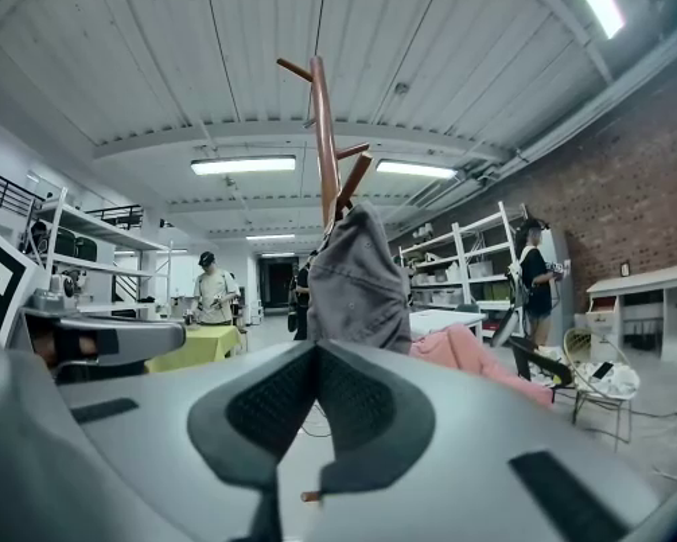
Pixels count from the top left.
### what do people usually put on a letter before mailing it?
a postage stamp

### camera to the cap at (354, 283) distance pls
Somewhere near 21 centimetres.

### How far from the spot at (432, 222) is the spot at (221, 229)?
The distance is about 481 centimetres.

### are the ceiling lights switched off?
no, they're on

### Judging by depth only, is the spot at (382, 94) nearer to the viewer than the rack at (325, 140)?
No.

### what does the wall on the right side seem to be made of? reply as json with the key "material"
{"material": "brick"}

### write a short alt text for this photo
a gripper's view of a grey cap hanging on a coat stand in a workshop, with people working in the background.

